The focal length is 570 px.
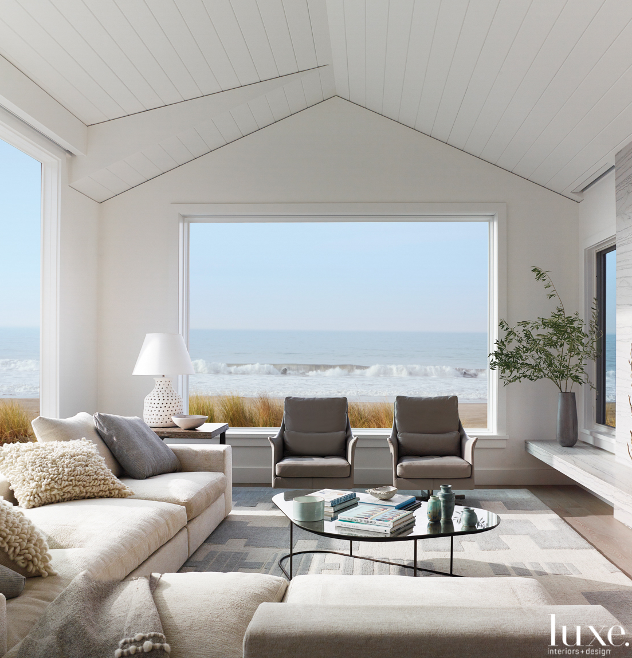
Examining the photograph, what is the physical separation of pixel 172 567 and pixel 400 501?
125 centimetres

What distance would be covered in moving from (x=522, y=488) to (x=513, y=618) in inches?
169

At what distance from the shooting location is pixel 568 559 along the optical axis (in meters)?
3.35

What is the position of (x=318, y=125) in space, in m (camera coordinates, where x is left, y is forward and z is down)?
(-0.02, 5.48, -1.97)

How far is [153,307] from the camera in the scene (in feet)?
18.1

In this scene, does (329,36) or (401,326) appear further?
(401,326)

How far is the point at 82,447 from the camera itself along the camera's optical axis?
3156 mm

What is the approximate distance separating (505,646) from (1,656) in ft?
4.18

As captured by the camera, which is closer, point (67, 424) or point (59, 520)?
point (59, 520)

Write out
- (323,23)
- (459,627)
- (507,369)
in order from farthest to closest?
1. (507,369)
2. (323,23)
3. (459,627)

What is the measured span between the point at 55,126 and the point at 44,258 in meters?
1.03

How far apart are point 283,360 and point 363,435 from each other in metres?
1.17

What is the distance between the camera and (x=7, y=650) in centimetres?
155

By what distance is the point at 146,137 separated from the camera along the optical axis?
15.9ft

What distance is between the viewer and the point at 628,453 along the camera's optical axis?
13.0ft

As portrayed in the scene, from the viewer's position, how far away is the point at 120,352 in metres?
5.49

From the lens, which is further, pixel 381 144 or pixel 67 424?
pixel 381 144

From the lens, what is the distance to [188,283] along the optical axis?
5.74 metres

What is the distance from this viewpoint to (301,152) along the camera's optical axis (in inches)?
216

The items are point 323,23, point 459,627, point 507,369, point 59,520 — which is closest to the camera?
point 459,627

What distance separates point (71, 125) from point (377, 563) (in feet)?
13.1

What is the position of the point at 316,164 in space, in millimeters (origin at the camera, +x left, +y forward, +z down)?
(-6, 5458, -1578)

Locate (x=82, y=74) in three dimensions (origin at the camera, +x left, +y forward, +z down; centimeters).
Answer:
(167, 407, -182)
